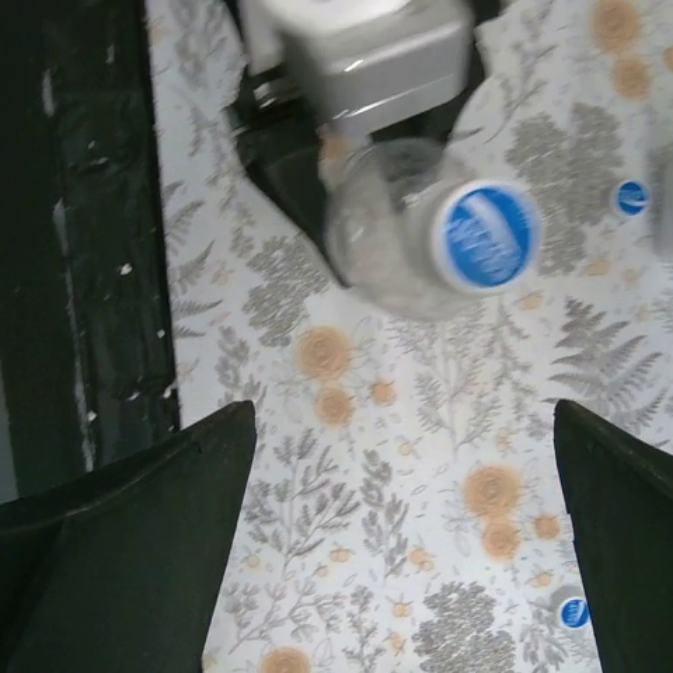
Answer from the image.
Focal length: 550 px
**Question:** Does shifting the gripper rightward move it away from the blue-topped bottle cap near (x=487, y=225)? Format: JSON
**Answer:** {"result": false}

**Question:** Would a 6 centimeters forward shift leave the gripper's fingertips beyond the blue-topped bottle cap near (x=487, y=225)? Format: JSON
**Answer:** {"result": true}

